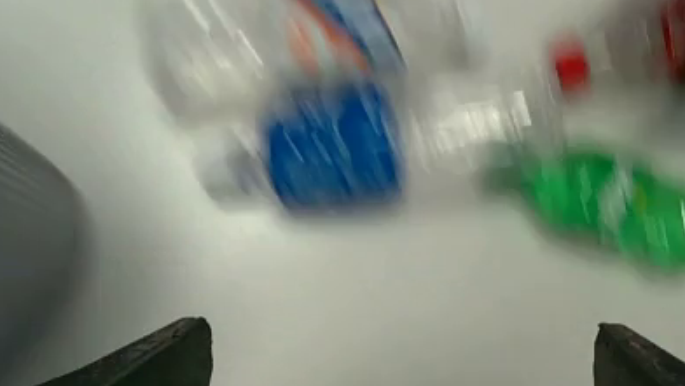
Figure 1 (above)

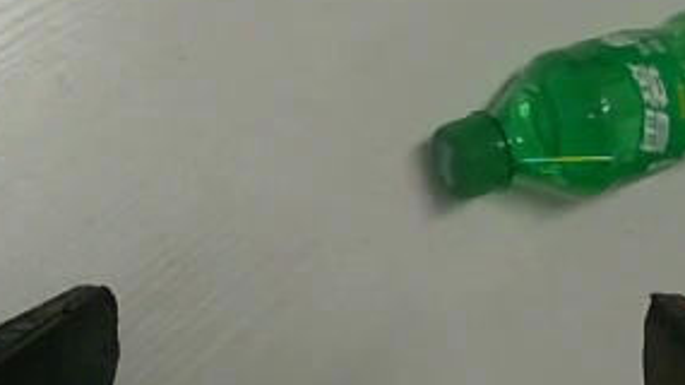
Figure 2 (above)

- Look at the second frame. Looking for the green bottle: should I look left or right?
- right
